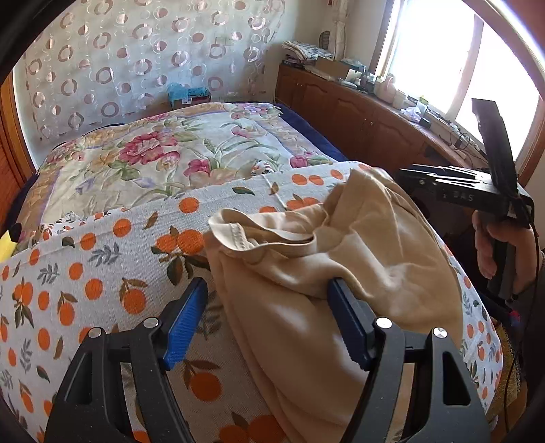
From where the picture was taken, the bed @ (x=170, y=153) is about 0.696m away.
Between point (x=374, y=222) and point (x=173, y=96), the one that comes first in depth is point (x=374, y=222).
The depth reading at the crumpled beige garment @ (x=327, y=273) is 0.114m.
